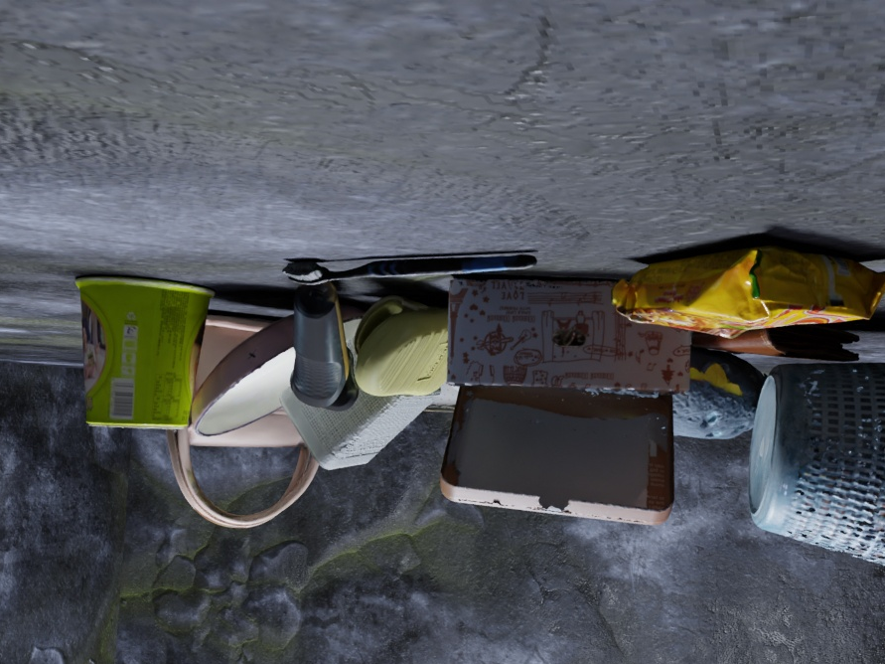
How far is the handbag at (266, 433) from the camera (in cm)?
101.9
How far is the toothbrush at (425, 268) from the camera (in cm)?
58.1
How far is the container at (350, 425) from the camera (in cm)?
87.5
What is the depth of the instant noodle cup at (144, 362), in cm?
78.0
